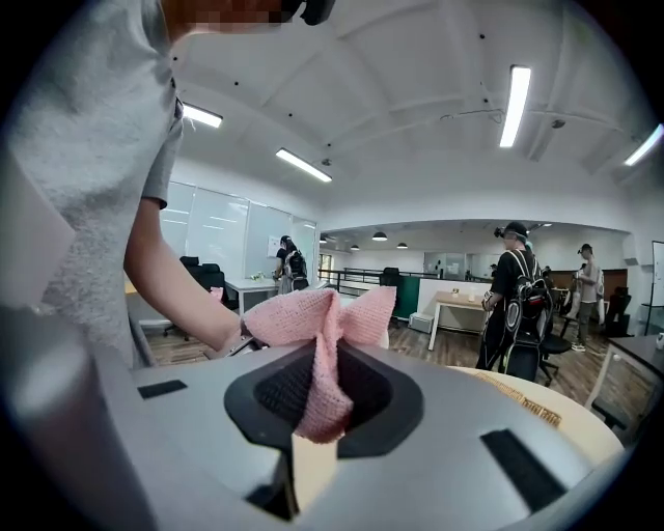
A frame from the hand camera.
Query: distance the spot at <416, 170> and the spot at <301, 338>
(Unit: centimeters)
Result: approx. 406.0 centimeters
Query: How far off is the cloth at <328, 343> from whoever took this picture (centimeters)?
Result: approx. 9.6 centimeters
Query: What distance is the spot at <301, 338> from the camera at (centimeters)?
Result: approx. 10.2 centimeters
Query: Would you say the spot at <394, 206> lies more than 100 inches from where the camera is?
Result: yes
